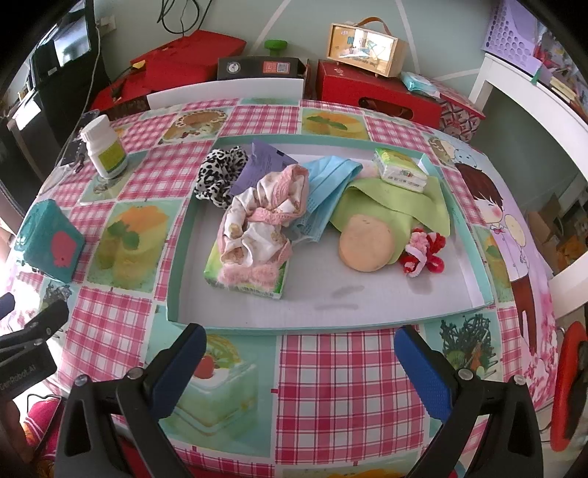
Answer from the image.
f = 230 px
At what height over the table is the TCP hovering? The tips are 49 millimeters up.
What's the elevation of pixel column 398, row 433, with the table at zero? Its height is 0 millimeters.
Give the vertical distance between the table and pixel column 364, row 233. Its height is 31 millimeters.
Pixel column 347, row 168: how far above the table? Its height is 53 millimeters.
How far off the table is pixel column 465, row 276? Its height is 0 millimeters.
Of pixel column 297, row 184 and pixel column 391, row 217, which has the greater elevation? Pixel column 297, row 184 is higher.
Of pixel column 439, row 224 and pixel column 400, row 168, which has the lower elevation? Pixel column 439, row 224 is lower.
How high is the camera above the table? It's 180 millimeters up.
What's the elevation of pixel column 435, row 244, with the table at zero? It's 28 millimeters up.
